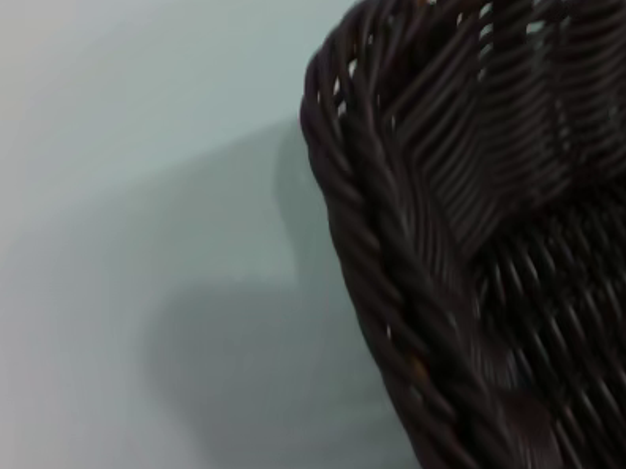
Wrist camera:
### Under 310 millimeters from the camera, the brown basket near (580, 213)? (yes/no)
No.

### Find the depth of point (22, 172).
Somewhere near 429 millimeters.

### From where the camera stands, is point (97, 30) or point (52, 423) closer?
Should be point (52, 423).

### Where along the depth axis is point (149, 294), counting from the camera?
Maybe 404 millimeters.

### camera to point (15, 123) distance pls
The depth is 439 millimeters.

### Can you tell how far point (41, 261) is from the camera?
Around 412 millimeters.

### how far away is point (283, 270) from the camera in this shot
The camera is 405 millimeters from point (283, 270).

